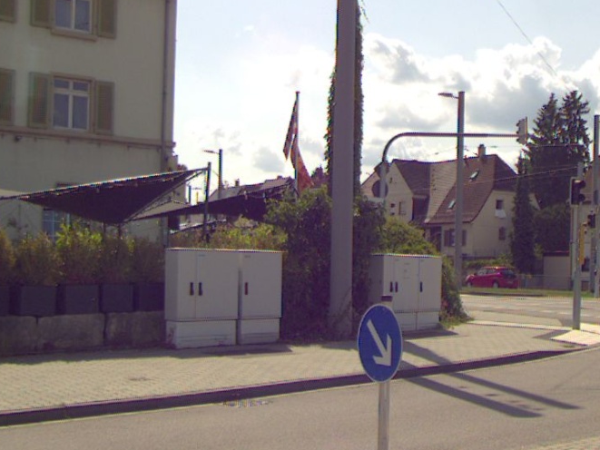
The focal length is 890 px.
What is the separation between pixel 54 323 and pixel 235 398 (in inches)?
182

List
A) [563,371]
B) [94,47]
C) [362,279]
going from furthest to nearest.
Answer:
[94,47], [362,279], [563,371]

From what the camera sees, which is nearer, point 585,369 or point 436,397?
point 436,397

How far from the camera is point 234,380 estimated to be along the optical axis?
10.2 metres

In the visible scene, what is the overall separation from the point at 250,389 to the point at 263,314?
4729 millimetres

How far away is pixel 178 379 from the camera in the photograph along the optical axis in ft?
33.1

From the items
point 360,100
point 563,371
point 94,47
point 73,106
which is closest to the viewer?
point 563,371

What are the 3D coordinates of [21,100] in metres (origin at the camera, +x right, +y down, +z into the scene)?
(-8.52, -3.66, 27.93)

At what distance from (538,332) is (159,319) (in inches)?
277

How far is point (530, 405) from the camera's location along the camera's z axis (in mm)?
8742

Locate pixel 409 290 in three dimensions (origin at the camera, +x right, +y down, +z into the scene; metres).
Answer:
(2.19, 1.25, 17.62)

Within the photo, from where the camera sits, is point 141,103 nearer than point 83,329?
No

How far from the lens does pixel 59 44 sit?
28.6m

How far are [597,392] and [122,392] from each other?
16.6ft

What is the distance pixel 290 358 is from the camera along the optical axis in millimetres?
11932

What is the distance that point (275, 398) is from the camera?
9360 mm

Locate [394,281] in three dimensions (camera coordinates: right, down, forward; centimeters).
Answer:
(184, 105, 1726)

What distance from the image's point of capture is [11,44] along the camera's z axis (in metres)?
27.8

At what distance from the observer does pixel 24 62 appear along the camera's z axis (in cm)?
2800

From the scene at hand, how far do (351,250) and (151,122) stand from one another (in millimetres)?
15314

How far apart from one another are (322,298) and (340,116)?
3526 mm

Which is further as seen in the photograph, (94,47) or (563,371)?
(94,47)

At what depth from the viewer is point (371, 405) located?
8.81 m
